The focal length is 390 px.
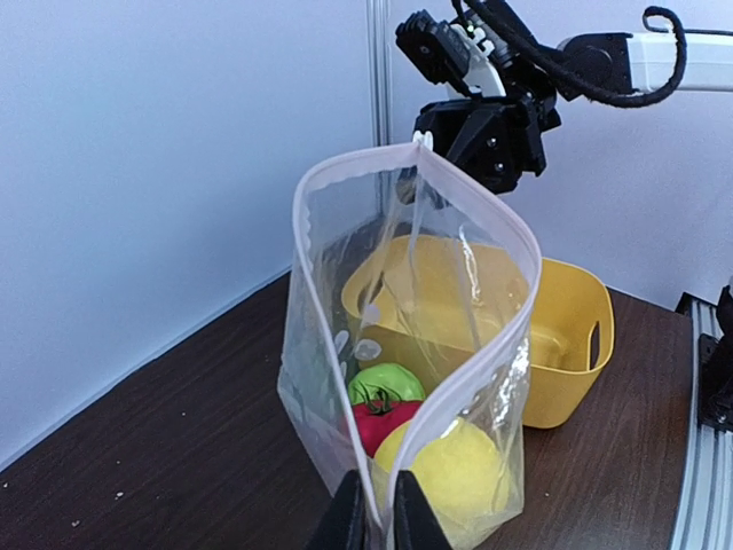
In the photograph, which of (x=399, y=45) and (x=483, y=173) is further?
(x=483, y=173)

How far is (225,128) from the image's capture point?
53.8 cm

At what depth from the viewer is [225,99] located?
518mm

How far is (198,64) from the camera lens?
18.14 inches

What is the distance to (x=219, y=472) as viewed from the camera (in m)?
0.373

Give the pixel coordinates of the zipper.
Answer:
[300, 252]

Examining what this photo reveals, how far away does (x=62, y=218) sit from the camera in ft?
1.239

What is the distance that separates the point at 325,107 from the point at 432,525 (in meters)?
0.745

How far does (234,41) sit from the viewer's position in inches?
19.27

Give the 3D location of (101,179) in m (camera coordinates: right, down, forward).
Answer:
(-0.365, -0.143, 0.408)

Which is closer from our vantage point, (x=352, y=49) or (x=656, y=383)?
(x=656, y=383)

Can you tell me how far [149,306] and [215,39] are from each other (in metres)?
0.421

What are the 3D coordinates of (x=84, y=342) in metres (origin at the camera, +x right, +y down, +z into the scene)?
(-0.423, 0.079, 0.443)

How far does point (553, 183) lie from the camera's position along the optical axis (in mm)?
658

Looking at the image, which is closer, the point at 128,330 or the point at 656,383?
the point at 656,383

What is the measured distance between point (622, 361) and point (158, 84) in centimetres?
76.6

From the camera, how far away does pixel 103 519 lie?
0.304 meters

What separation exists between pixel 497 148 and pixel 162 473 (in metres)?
0.475
